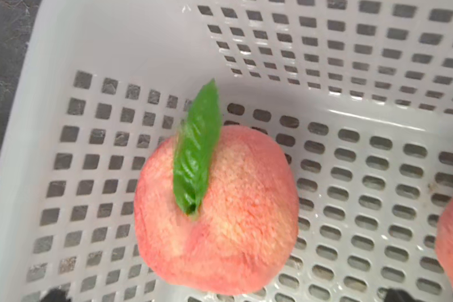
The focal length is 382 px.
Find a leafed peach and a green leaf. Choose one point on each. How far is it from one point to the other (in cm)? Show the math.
Leafed peach: at (224, 221), depth ≈ 14.4 cm
Green leaf: at (196, 151), depth ≈ 15.1 cm
Offset across the image ≈ 2.6 cm
Depth offset = 15.1 - 14.4 = 0.7 cm
Straight-line distance = √(offset across the image² + depth offset²) = √(2.6² + 0.7²) = 2.7 cm
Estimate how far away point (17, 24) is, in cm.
28.5
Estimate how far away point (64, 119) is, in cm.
14.9
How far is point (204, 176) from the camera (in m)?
0.149
